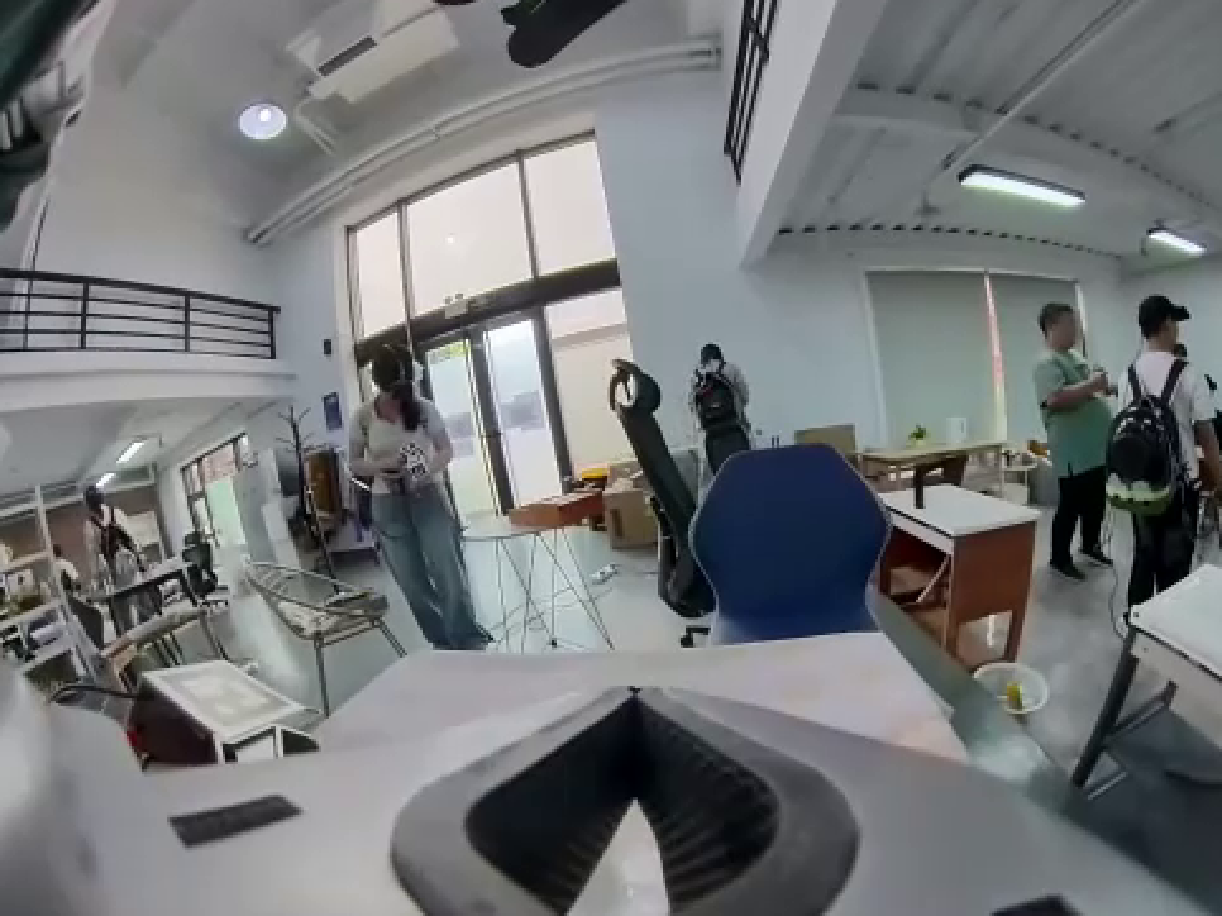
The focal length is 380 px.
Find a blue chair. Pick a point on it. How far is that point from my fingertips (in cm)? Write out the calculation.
Where the fingertips would meet: at (620, 678), depth ≈ 10.7 cm
Blue chair: at (788, 547), depth ≈ 84.5 cm
Forward = object depth - fingertip depth = 84.5 - 10.7 = 73.8 cm
Right of the fingertips ≈ 33.7 cm
Down from the fingertips ≈ 5.9 cm
Straight-line distance = √(forward² + right² + down²) = √(73.8² + 33.7² + 5.9²) = 81.3 cm
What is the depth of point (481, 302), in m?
3.693
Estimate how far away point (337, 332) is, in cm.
360.9
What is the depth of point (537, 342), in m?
3.804
